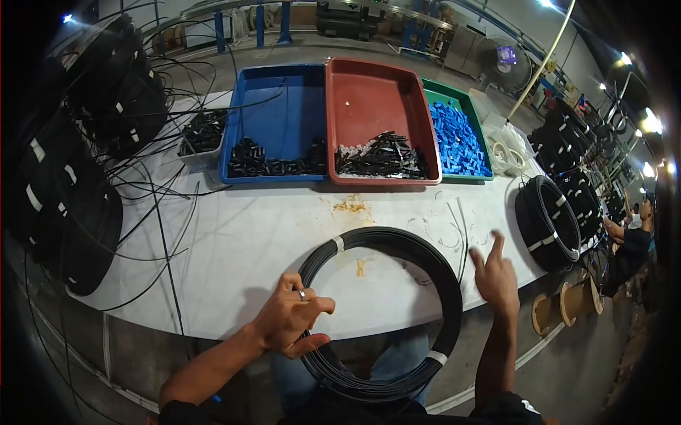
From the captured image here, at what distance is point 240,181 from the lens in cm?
40.5

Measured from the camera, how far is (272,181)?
0.424 metres

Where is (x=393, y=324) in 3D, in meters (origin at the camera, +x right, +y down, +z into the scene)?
(0.093, 0.187, 0.330)

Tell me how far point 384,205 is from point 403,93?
1.126 ft

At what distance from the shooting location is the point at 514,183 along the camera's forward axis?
57.2 centimetres

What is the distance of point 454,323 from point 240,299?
369 mm

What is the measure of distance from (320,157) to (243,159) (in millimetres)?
169

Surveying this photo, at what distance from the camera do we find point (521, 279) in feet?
1.261

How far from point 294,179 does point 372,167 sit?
0.173 m

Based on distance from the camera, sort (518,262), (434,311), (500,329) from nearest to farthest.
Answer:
(500,329) < (434,311) < (518,262)

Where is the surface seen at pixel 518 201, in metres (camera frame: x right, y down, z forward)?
(0.540, -0.039, 0.492)

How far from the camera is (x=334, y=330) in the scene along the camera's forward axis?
12.26 inches

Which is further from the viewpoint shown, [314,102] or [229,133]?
[314,102]

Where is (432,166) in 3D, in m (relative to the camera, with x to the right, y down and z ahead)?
(0.222, -0.112, 0.472)

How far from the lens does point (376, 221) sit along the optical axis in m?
0.430

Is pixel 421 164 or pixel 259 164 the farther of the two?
pixel 421 164

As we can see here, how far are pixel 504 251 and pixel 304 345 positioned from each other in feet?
1.660

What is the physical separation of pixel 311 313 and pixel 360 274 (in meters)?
0.145

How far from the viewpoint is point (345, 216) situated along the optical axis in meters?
0.425

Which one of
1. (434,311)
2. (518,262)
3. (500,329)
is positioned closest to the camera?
(500,329)

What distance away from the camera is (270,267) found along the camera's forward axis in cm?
35.2

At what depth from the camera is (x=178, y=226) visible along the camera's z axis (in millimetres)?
361
